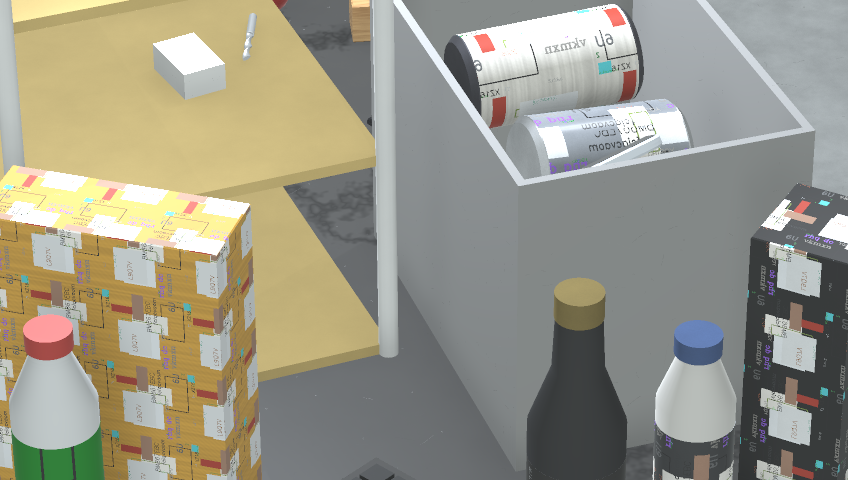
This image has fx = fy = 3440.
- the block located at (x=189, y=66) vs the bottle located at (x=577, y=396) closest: the bottle
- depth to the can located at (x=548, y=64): 2.3 m
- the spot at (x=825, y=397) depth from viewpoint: 2.1 m
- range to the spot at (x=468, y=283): 2.3 m
